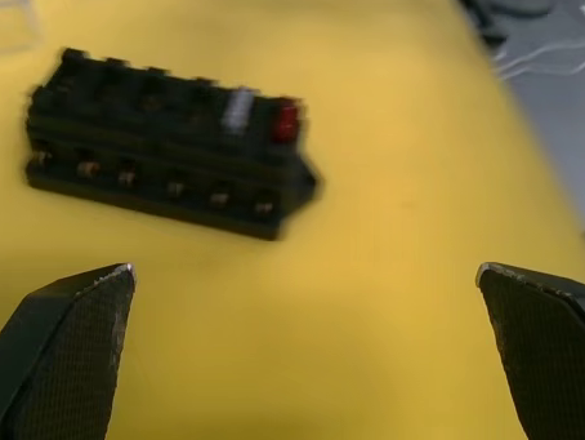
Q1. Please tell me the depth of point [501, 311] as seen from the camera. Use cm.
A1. 9.4

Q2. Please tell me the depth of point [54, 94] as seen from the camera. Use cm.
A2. 15.5

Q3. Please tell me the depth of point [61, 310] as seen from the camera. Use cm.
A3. 6.9

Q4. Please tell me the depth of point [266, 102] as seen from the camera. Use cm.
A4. 16.8

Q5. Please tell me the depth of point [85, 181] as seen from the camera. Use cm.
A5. 16.2

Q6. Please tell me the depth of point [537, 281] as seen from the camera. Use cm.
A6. 8.8

